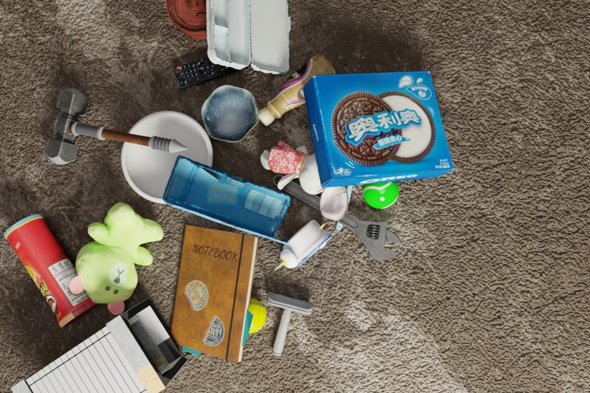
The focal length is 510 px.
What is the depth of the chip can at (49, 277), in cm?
99.5
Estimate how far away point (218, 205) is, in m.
0.86
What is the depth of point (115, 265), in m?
0.92
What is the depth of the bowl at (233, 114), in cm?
98.7
